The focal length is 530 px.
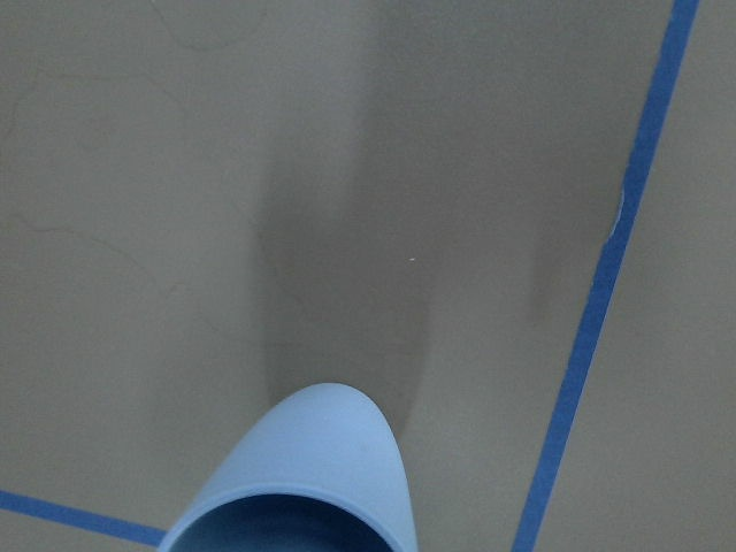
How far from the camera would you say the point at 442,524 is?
26.1 cm

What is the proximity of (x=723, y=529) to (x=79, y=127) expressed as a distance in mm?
356

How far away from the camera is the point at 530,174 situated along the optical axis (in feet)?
0.762

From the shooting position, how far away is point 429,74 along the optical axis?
22.8cm

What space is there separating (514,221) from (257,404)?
148 millimetres

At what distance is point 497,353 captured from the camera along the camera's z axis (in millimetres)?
245

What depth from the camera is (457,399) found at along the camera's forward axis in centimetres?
25.0

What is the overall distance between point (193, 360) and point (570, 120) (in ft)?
0.666

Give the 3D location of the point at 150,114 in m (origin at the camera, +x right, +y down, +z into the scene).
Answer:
(-0.097, -0.071, 0.236)

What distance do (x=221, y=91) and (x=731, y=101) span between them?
0.718 ft

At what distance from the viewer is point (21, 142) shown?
241mm

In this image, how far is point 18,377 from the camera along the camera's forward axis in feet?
0.850

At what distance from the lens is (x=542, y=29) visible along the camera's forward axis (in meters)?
0.223

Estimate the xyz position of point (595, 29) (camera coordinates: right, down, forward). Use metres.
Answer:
(0.095, -0.103, 0.222)

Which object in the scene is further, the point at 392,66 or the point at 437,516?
the point at 437,516

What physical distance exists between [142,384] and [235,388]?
46 mm

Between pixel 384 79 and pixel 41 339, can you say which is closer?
pixel 384 79

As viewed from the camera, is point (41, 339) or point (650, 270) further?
point (41, 339)

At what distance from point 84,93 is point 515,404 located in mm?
242

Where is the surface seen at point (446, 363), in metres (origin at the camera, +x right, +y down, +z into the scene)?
(0.037, 0.042, 0.247)

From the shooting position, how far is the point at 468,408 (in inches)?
9.85
